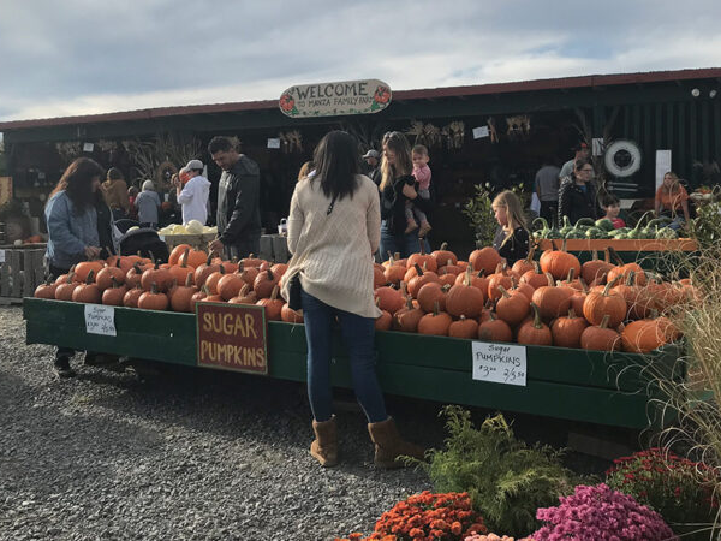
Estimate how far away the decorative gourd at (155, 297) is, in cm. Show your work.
Endpoints: (136, 301), (169, 300)
Physical span: about 21.4 cm
Span in pixels = sqrt((169 - 136)^2 + (301 - 300)^2) = 33 px
Focal length: about 760 px
Depth = focal length * physical span / span in pixels = 760 * 21.4 / 33 = 492.8 cm
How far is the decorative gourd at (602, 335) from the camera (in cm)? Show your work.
Endpoints: (580, 339), (620, 339)
Physical span: about 18.2 cm
Span in pixels = 620 - 580 = 40 px
Depth = focal length * physical span / span in pixels = 760 * 18.2 / 40 = 345.8 cm
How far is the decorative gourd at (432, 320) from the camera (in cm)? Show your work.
Endpoints: (418, 322), (452, 322)
Physical span: about 17.8 cm
Span in pixels = 452 - 418 = 34 px
Depth = focal length * physical span / span in pixels = 760 * 17.8 / 34 = 397.9 cm
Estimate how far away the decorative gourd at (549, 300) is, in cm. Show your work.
Endpoints: (531, 302), (570, 302)
Physical span: about 19.4 cm
Span in pixels = 570 - 531 = 39 px
Depth = focal length * physical span / span in pixels = 760 * 19.4 / 39 = 378.1 cm
